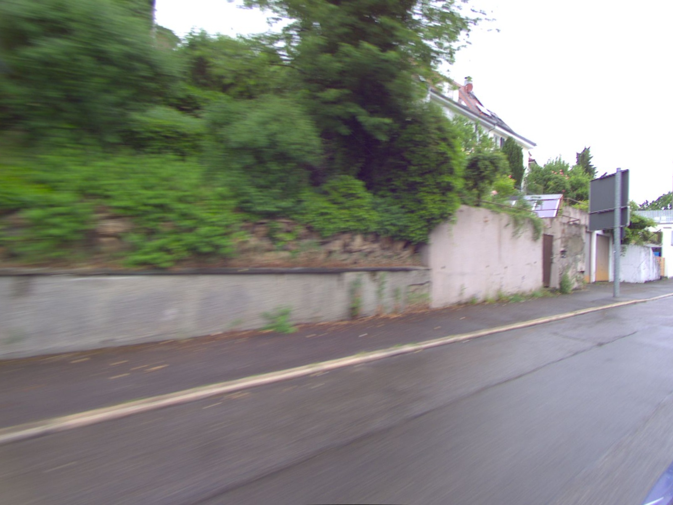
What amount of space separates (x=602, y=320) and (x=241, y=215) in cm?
833

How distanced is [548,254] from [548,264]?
1.15 ft

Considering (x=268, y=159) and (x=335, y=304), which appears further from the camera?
(x=335, y=304)

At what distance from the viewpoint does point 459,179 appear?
439 inches

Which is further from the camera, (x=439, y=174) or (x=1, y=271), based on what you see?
(x=439, y=174)

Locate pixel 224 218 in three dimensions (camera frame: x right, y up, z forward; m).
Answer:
(-1.86, 0.55, 7.08)

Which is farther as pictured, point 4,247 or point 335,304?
point 335,304

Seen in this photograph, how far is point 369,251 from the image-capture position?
9.55m

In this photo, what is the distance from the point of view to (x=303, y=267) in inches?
312

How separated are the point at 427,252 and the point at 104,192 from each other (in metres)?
7.03

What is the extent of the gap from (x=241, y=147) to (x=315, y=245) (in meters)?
2.27

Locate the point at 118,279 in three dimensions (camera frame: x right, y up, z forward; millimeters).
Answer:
(-2976, -351, 5875)

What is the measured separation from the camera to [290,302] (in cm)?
757

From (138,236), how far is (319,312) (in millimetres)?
3386

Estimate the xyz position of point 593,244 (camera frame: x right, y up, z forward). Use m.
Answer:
(12.24, 0.35, 19.28)

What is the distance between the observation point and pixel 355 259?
9127 mm

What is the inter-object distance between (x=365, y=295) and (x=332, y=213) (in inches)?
71.4

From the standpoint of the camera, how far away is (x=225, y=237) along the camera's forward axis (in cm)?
723

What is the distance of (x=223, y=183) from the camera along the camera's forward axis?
23.8 ft

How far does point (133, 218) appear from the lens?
6.28 meters

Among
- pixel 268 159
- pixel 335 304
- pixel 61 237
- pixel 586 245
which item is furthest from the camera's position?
pixel 586 245

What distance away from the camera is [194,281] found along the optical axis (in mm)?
6535

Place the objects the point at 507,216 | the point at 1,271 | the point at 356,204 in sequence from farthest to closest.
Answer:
the point at 507,216 > the point at 356,204 > the point at 1,271
